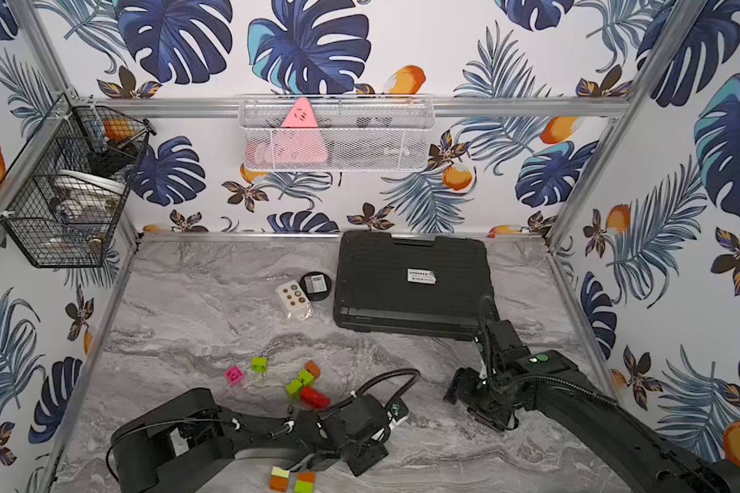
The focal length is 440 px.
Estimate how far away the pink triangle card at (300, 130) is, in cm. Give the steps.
True span ~ 13.2 cm
Endpoints: (300, 98), (300, 163)
Apparent span = 163 - 98 = 65 px
Depth = focal length * true span / apparent span = 440 * 13.2 / 65 = 89.4 cm
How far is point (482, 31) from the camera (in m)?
0.848
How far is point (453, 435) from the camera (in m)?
0.895
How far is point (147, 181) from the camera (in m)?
1.140
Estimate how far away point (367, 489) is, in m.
0.830
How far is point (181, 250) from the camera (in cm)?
121.4
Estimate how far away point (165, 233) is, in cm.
128.3
